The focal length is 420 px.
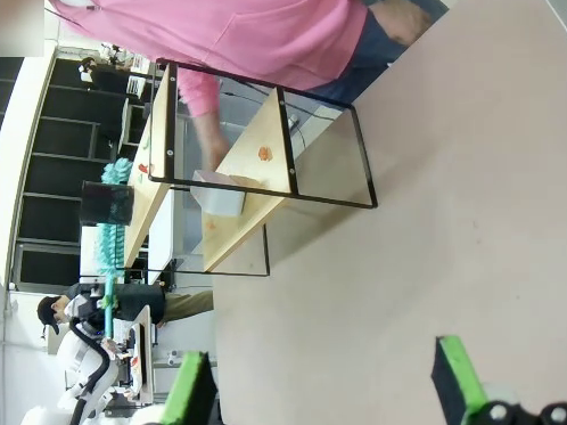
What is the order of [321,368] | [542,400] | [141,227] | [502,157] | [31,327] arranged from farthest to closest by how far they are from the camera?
[31,327]
[321,368]
[141,227]
[502,157]
[542,400]

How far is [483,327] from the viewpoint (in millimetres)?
444

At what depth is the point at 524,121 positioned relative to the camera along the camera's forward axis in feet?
1.382

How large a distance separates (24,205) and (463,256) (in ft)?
14.914

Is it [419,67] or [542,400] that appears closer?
[542,400]

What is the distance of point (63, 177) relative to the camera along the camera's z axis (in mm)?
4153

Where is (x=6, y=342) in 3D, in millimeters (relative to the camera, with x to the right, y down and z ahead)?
(-2836, 1293, 3441)

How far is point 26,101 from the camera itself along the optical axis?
4.051 m

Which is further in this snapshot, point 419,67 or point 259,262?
point 259,262

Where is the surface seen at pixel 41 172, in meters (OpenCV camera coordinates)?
(-2.664, -0.477, 4.053)

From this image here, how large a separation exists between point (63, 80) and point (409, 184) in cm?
499.4

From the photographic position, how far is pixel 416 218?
1.878ft

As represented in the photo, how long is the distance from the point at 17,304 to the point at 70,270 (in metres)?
0.689

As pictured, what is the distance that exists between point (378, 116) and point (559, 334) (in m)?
0.449

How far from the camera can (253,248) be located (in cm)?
109.8

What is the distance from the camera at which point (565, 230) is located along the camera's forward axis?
0.366m

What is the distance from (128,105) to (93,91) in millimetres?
486

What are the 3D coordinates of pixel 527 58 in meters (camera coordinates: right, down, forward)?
(0.294, -0.188, 0.417)

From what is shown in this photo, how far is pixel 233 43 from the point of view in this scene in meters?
0.698

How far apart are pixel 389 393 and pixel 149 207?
17.57 inches

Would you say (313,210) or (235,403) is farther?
(235,403)

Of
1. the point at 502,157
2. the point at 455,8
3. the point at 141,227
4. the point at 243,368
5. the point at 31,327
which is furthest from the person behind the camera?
the point at 31,327

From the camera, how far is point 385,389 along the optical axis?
57.6cm
